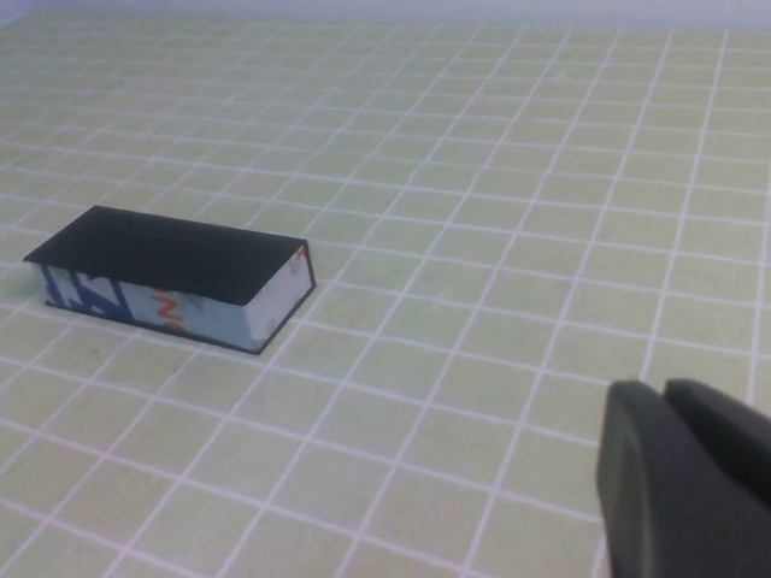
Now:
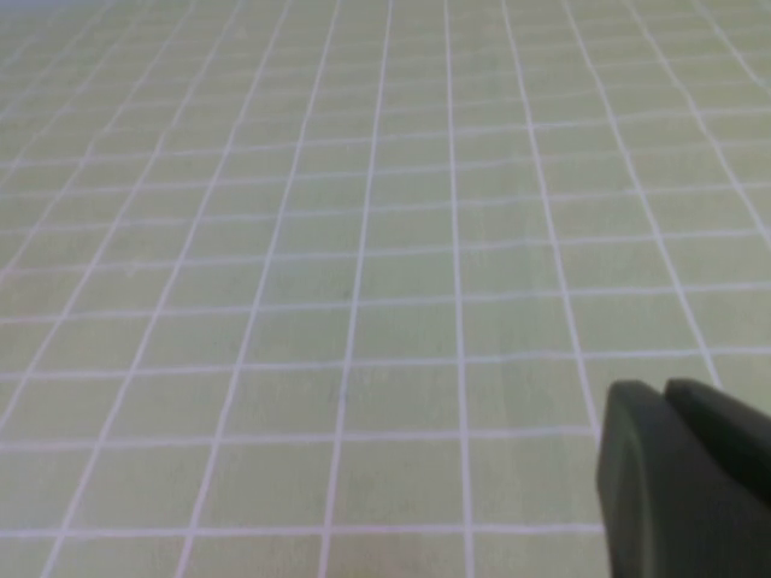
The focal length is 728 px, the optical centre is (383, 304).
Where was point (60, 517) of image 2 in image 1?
[360, 518]
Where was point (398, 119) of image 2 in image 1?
[711, 199]
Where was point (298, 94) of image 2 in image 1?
[609, 152]
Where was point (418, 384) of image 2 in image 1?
hidden
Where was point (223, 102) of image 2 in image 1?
[535, 150]
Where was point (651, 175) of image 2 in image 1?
out of view
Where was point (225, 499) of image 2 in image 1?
[498, 548]
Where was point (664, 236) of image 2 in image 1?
out of view
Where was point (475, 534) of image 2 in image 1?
out of view
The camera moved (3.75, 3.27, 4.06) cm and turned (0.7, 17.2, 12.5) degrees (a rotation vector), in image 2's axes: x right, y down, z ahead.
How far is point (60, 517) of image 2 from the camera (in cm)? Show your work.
Same point in image 1: (360, 518)
Lens distortion: small
With the camera's turn undone = (360, 518) rotated by (-0.7, -17.2, -12.5) degrees = (186, 562)
Parallax in x = 186 − 60 = 126 px
Pixels from centre = 186 − 383 = -197 px
Depth = (focal length × move right − pixels from centre × move ahead) / parallax = (728 × 3.75 − (-197) × 4.06) / 126 = (2730 − (-799.82)) / 126 = 3529.82 / 126 = 28.0 cm
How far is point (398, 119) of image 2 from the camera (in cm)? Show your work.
Same point in image 1: (711, 199)
Lens distortion: small
With the camera's turn undone = (711, 199) rotated by (-0.7, -17.2, -12.5) degrees = (448, 175)
Parallax in y = 175 − 119 = 56 px
Pixels from centre = 175 − 304 = -129 px
Depth = (focal length × move down − pixels from centre × move ahead) / parallax = (728 × 3.27 − (-129) × 4.06) / 56 = (2380.56 − (-523.74)) / 56 = 2904.3 / 56 = 51.9 cm
